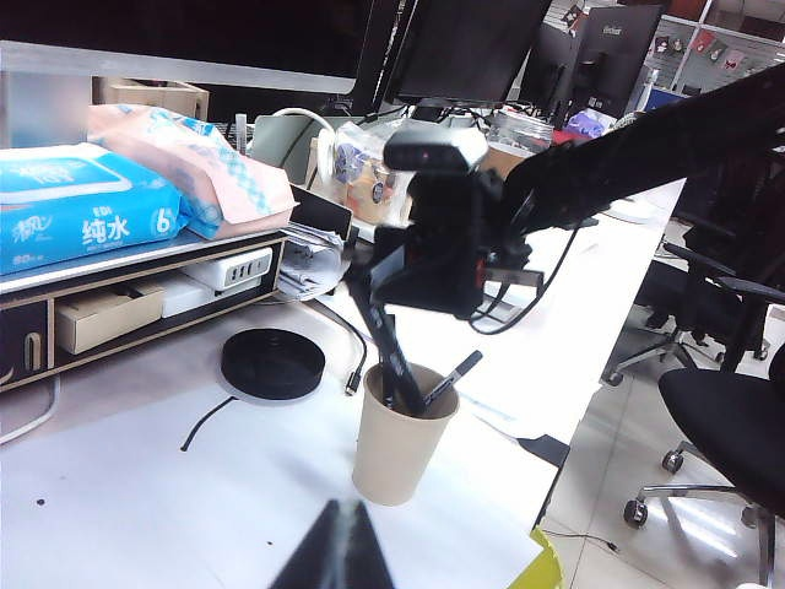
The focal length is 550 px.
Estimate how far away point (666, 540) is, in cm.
155.2
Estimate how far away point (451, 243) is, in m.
0.385
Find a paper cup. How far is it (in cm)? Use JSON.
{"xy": [396, 444], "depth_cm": 39.6}
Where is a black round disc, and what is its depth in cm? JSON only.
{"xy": [276, 365], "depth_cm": 55.4}
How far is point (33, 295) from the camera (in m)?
0.375
